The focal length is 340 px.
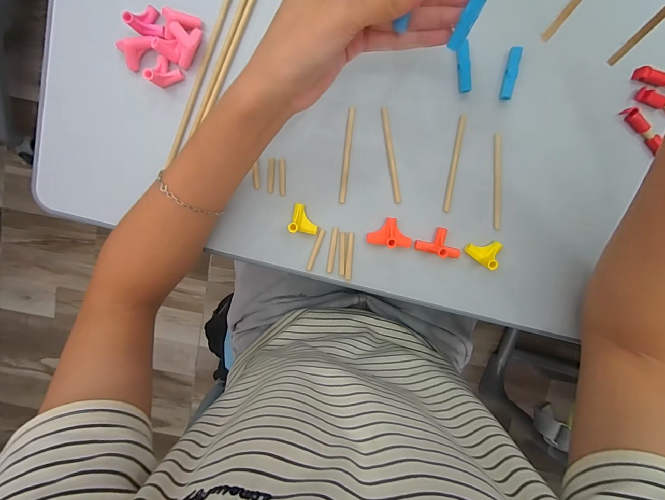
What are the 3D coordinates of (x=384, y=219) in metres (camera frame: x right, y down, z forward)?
(0.049, -0.029, 0.324)

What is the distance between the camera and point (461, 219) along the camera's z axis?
324 mm

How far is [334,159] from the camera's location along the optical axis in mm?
316

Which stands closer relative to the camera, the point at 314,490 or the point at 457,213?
the point at 314,490

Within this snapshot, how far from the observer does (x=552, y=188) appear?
319 millimetres

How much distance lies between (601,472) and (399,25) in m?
0.322

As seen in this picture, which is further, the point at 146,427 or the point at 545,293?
the point at 545,293

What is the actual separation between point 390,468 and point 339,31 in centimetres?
28.2

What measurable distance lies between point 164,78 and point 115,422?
0.277 m

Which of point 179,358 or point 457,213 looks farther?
point 179,358

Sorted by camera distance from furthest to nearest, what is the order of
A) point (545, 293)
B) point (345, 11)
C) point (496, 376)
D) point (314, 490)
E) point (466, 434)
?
point (496, 376) → point (545, 293) → point (466, 434) → point (314, 490) → point (345, 11)

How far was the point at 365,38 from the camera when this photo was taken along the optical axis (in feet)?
0.794

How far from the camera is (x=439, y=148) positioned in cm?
31.2

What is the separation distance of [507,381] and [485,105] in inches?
37.76

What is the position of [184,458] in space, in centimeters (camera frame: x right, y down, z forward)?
(-10.4, 14.6, 23.9)

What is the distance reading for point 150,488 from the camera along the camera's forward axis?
20.7cm

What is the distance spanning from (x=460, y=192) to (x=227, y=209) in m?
0.220

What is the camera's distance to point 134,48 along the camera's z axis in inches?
11.55

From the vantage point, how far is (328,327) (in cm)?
46.2

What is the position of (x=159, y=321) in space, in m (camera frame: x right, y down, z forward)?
(-0.553, 0.230, 1.090)

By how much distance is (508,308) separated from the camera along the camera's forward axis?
331 millimetres

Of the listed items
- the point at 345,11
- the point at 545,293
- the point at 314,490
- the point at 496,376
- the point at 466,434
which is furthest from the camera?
the point at 496,376

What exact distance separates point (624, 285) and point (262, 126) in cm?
28.5
